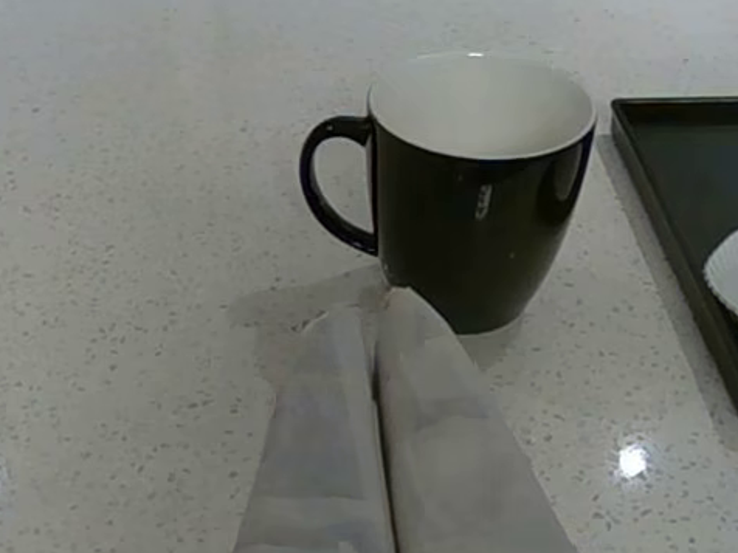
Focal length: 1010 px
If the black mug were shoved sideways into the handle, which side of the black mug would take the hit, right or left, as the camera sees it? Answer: left
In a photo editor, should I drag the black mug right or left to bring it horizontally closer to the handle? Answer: left
